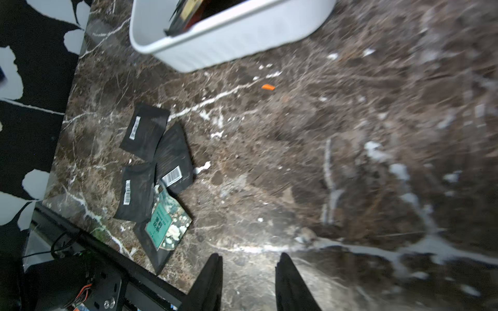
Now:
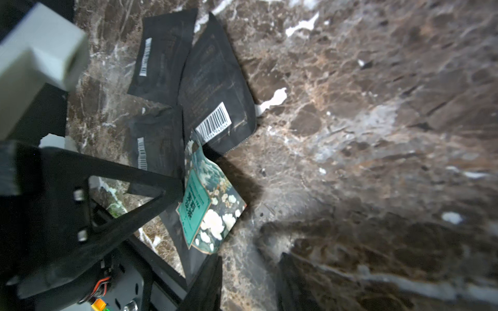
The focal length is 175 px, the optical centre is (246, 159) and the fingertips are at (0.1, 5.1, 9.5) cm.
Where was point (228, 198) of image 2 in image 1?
[182, 218]
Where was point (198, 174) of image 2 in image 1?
[164, 205]
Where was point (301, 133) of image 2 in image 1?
[215, 183]
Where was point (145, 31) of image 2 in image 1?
[136, 111]
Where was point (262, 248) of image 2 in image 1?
[197, 244]
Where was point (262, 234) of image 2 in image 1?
[197, 236]
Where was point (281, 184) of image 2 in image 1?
[206, 209]
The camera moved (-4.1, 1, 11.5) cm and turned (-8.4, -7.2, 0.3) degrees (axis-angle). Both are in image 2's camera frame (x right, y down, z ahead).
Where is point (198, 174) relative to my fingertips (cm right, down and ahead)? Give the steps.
In image 1: (164, 205)
Lens distortion: small
Without the rotation = (164, 205) rotated by (8.4, 7.2, -0.3) degrees = (191, 177)
Parallax in x = 191 - 198 = -7 px, too small to triangulate
Depth by eye ≈ 13.0 cm
Right of the camera = (x - centre x) × depth / focal length = (198 - 246) × 13.0 / 175 = -3.6 cm
Down from the camera = (y - centre y) × depth / focal length = (174 - 159) × 13.0 / 175 = 1.1 cm
From the fingertips = (right, down, depth) - fingertips = (-3.6, 1.1, 13.0) - (0.1, 5.1, 9.5) = (-3.7, -4.0, 3.5) cm
Is that point where the fingertips would close? no
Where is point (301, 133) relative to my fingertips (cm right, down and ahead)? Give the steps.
In image 1: (215, 183)
Lens distortion: small
Without the rotation = (215, 183) rotated by (8.4, 7.2, -0.3) degrees = (238, 157)
Parallax in x = 238 - 301 = -63 px
Pixels from centre = 238 - 246 = -8 px
Depth = (focal length × move right - pixels from centre × move ahead) / parallax = (175 × (-4.1) - (-8) × 11.5) / (-63) = (-717.5 - (-92)) / (-63) = -625.5 / (-63) = 9.9 cm
Right of the camera = (x - centre x) × depth / focal length = (301 - 246) × 9.9 / 175 = 3.1 cm
Down from the camera = (y - centre y) × depth / focal length = (133 - 159) × 9.9 / 175 = -1.5 cm
From the fingertips = (right, down, depth) - fingertips = (3.1, -1.5, 9.9) - (0.1, 5.1, 9.5) = (3.0, -6.6, 0.4) cm
Is that point where the fingertips would close? no
